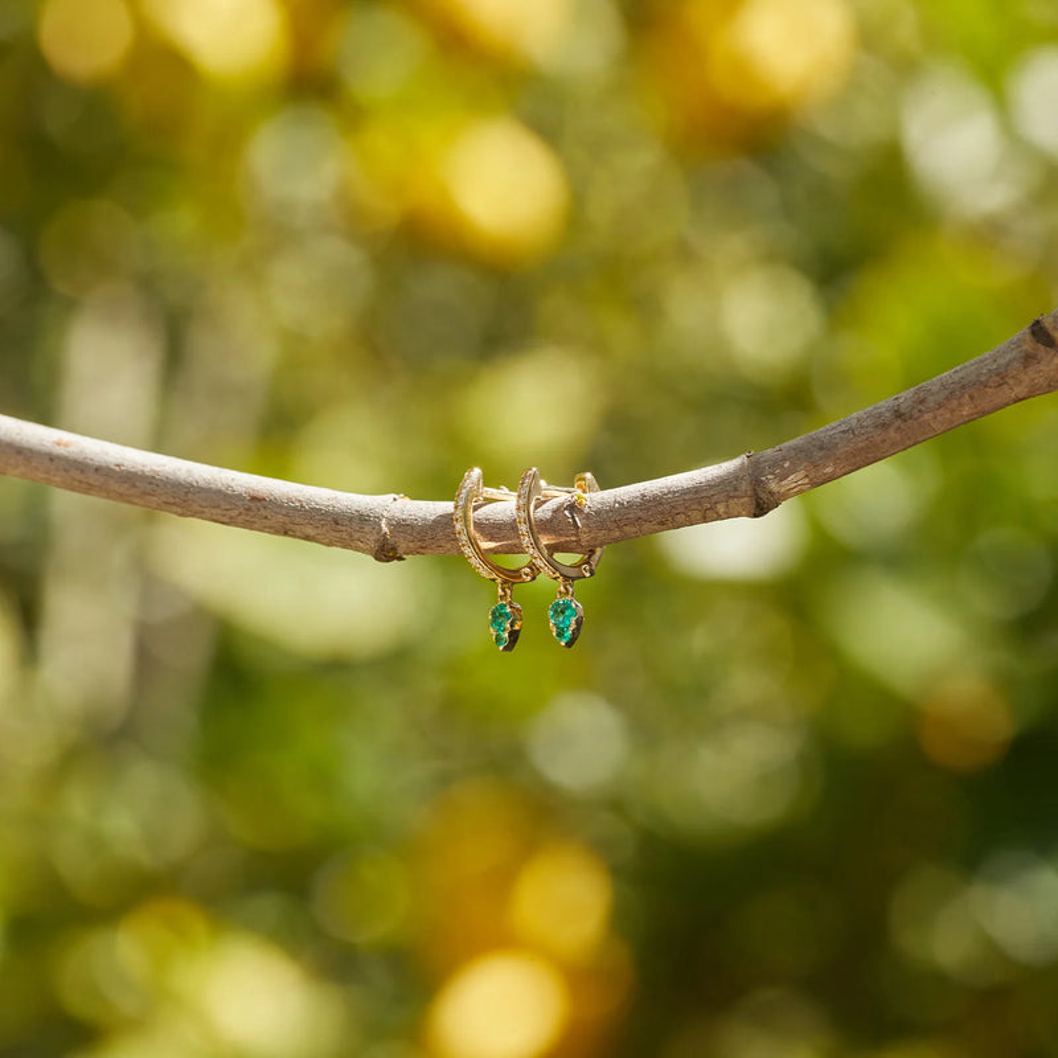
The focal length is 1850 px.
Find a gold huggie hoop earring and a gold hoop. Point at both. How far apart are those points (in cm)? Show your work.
Gold huggie hoop earring: at (548, 562), depth ≈ 20.4 cm
Gold hoop: at (484, 564), depth ≈ 20.7 cm
Difference across the image ≈ 0.7 cm
Depth difference = 20.7 - 20.4 = 0.3 cm
Straight-line distance = sqrt(difference across the image^2 + depth difference^2) = sqrt(0.7^2 + 0.3^2) = 0.8 cm
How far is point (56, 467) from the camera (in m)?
0.19
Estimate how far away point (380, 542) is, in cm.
18.8
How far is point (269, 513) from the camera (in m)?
0.18
